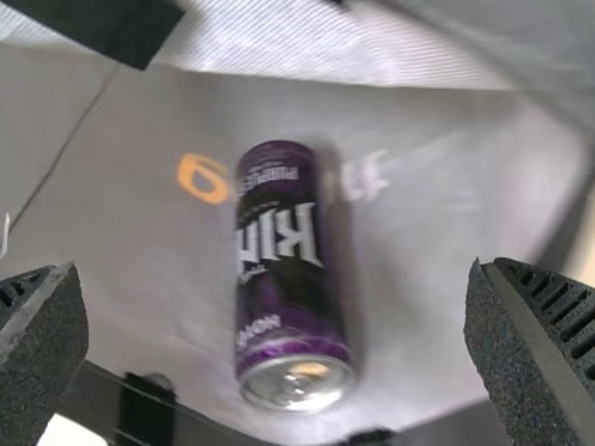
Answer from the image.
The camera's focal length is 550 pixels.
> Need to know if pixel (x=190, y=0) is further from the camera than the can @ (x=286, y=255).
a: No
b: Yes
a
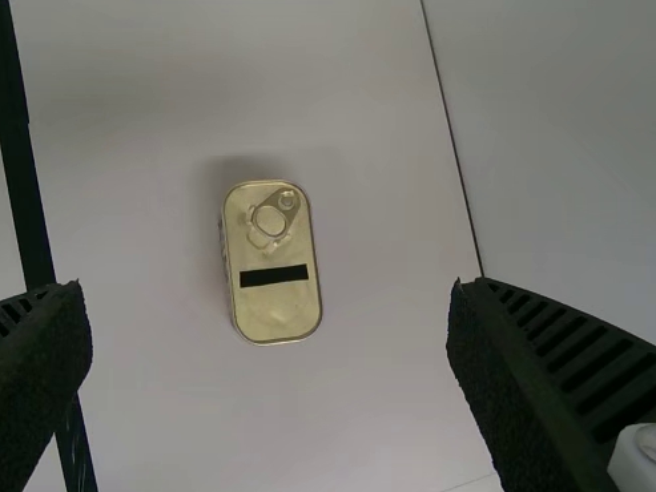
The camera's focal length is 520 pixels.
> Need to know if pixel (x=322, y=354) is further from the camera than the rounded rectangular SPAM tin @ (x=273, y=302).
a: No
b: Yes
b
